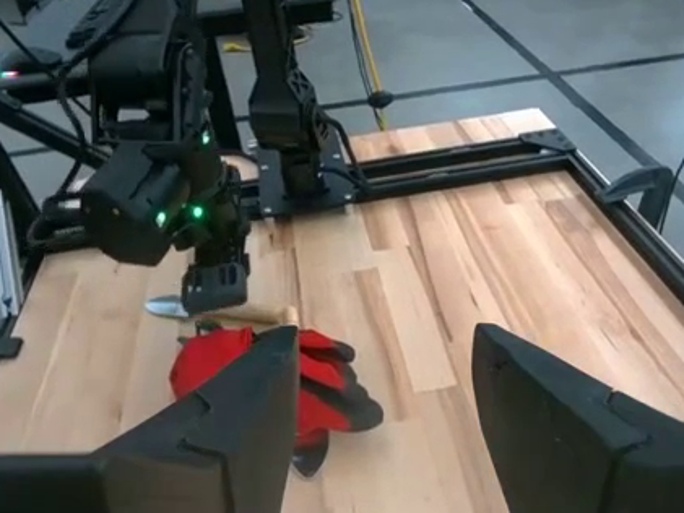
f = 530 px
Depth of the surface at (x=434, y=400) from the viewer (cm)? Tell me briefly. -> Somewhere near 48.2 centimetres.
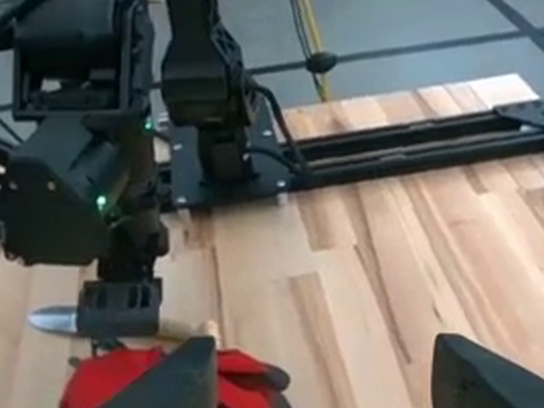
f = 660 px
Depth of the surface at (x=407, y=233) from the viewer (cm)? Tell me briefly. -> Somewhere near 65.2 centimetres.
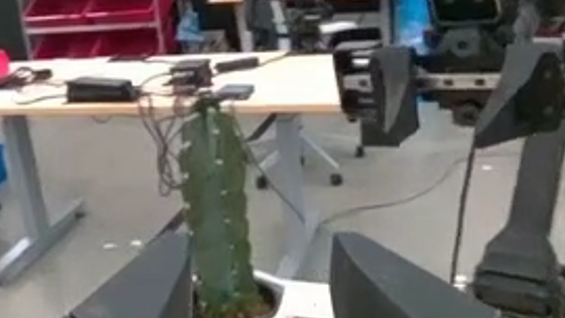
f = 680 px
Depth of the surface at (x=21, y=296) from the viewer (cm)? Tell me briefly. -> Somewhere near 266.8 centimetres.
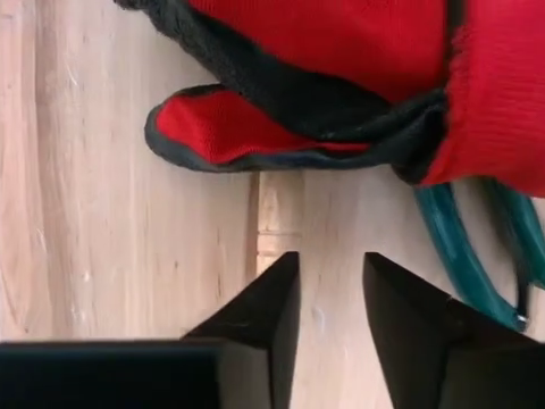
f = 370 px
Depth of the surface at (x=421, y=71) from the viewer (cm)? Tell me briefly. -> Somewhere near 8.5 centimetres.
